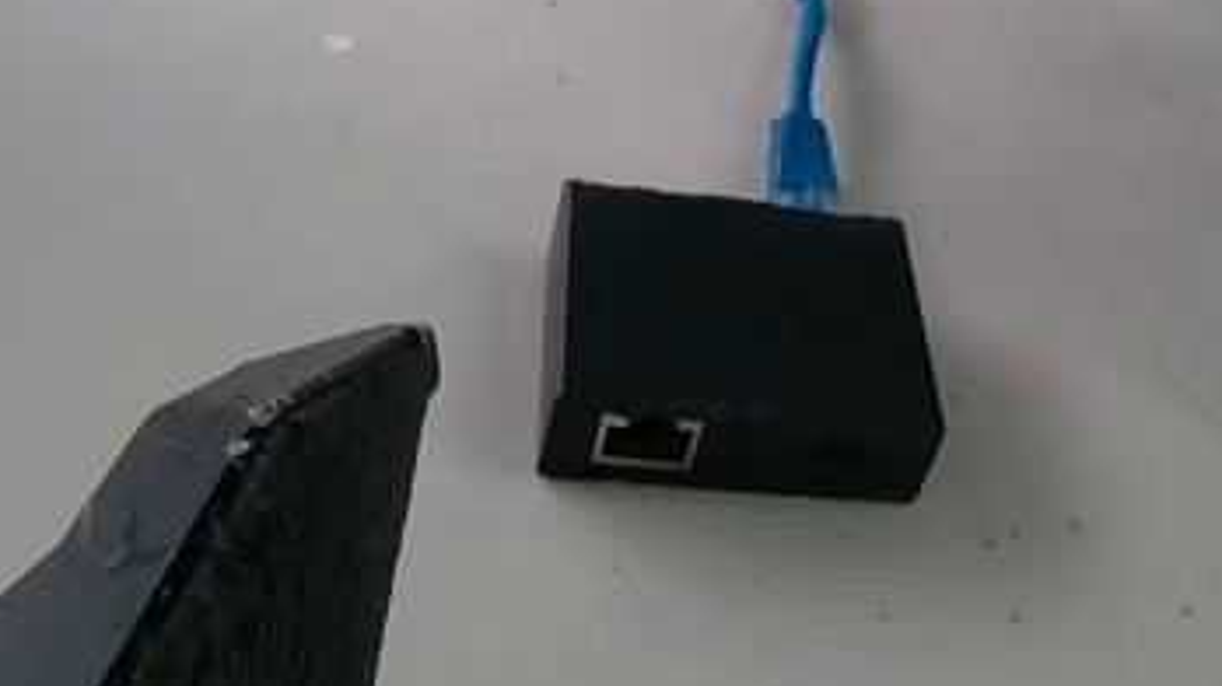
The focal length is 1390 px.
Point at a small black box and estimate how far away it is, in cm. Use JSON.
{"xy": [737, 344], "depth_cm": 19.5}
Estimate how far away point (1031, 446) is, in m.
0.216
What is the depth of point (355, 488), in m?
0.086
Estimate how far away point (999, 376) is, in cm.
22.5
